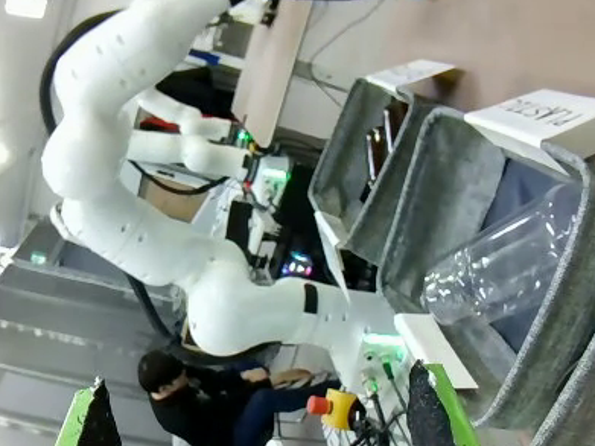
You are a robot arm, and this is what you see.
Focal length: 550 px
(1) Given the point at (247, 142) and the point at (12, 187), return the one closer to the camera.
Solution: the point at (247, 142)
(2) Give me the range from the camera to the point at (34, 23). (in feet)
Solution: 13.8 feet
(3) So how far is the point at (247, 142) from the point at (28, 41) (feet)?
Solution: 10.4 feet
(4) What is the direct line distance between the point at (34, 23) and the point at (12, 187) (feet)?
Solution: 5.0 feet
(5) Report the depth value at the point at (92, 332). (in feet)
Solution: 14.5 feet
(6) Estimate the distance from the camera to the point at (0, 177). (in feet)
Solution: 14.1 feet
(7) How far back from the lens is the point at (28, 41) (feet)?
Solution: 13.8 feet
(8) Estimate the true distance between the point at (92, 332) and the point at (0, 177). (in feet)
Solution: 5.1 feet
